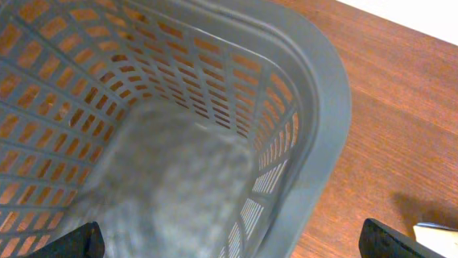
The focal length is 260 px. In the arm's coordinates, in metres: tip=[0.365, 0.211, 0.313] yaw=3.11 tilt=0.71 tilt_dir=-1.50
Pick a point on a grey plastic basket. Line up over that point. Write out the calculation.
Grey plastic basket: at (81, 56)
Spot straight below the gripper: (250, 215)
Gap right in the picture ≈ -0.191 m
Gap up in the picture ≈ 0.176 m
Picture right, in the arm's axes = (cos(yaw), sin(yaw)) = (cos(3.11), sin(3.11)) = (-1.000, 0.032)
Picture up, in the arm's axes = (-sin(yaw), cos(yaw)) = (-0.032, -1.000)
Move = gap right × picture right + gap up × picture up = -0.191 × (-1.000, 0.032) + 0.176 × (-0.032, -1.000) = (0.185, -0.182) m
Goal = tip + move = (0.365, 0.211) + (0.185, -0.182) = (0.550, 0.029) m
Length of the move = √(0.185² + (-0.182)²) = 0.260 m
Lined up to begin with (within 0.02 m)? 0.260 ≥ 0.02, so no
